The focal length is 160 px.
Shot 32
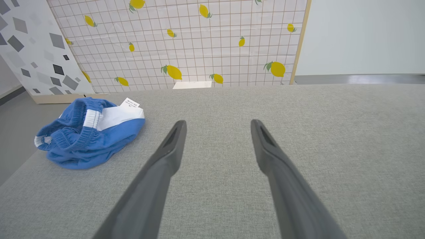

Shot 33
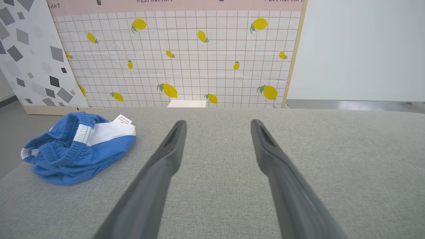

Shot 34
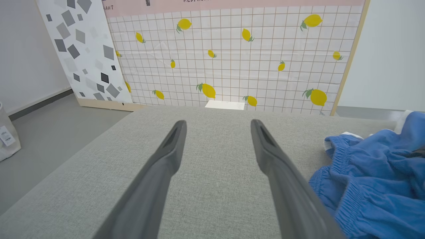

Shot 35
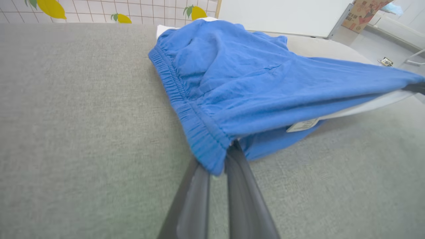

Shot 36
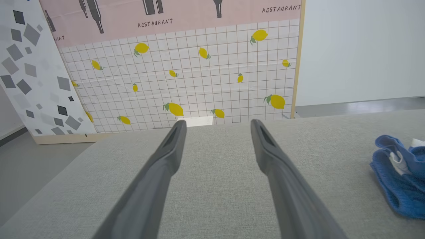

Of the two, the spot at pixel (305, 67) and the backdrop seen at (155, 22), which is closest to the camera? backdrop seen at (155, 22)
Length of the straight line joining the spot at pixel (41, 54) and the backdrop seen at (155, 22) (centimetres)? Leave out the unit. 68.9
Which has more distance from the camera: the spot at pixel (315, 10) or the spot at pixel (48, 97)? spot at pixel (48, 97)
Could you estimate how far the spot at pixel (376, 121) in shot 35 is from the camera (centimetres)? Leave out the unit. 23.8
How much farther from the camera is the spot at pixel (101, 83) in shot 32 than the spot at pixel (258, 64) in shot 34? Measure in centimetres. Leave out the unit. 21.4
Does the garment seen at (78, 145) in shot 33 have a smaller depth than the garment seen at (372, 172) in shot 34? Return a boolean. False
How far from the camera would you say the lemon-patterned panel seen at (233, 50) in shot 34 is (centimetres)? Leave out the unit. 82.6
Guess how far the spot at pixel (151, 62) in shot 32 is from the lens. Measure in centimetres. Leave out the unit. 93.1
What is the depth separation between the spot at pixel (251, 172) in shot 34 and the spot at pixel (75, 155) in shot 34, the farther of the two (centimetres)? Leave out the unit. 9.2
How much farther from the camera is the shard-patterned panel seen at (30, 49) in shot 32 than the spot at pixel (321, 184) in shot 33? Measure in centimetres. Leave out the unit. 69.0
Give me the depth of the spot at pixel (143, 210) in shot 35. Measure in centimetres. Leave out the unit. 11.3
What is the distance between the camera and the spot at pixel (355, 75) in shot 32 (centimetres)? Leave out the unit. 106.2
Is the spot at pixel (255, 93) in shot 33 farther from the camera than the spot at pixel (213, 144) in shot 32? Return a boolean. True
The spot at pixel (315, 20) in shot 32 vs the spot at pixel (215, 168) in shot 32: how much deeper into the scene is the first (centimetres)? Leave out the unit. 65.5
